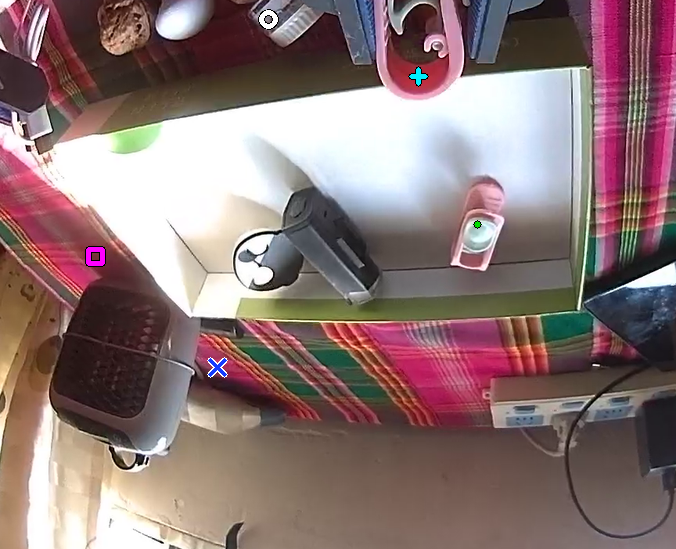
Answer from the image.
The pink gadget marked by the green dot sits 0.206 m from the camera.
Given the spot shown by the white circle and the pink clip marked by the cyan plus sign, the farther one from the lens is the spot shown by the white circle.
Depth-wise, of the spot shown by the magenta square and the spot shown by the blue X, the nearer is the spot shown by the magenta square.
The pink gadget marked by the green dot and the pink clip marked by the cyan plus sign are 0.107 m apart.
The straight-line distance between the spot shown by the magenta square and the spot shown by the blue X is 0.196 m.
